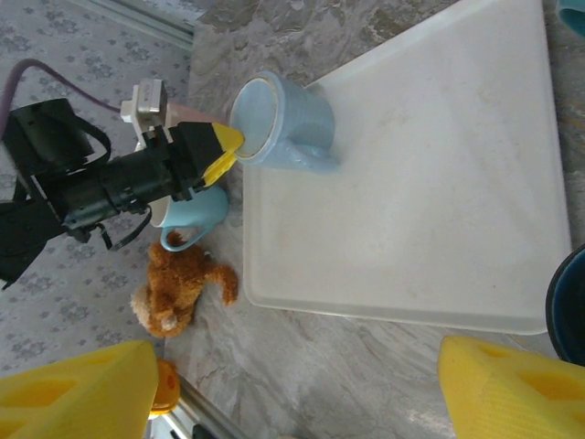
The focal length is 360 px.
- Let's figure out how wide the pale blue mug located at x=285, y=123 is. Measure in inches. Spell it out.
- Five inches
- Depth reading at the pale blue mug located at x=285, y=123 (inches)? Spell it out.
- Fourteen inches
